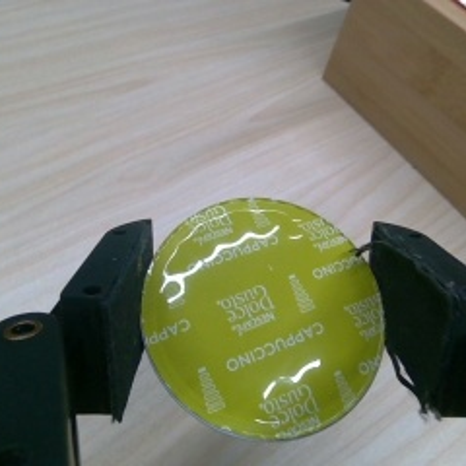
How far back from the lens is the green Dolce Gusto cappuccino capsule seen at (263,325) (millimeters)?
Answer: About 83 mm from the camera.
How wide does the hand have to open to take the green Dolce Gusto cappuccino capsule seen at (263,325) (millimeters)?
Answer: About 48 mm.
